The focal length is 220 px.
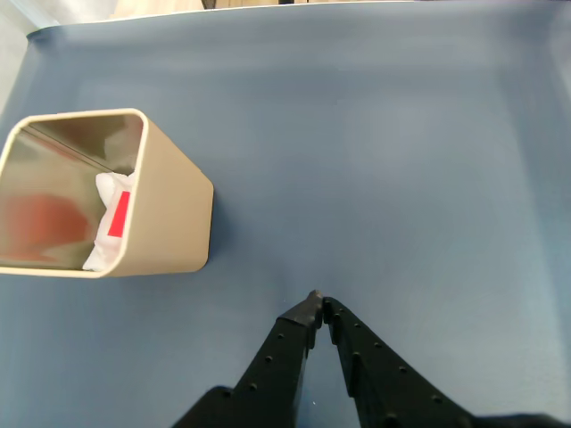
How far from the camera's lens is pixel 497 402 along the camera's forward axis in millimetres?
151

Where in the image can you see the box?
(169, 223)

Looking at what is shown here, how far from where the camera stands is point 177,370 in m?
0.175

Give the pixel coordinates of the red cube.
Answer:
[119,214]

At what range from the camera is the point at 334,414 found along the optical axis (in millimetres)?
155

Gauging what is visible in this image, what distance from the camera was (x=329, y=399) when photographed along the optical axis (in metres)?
0.158
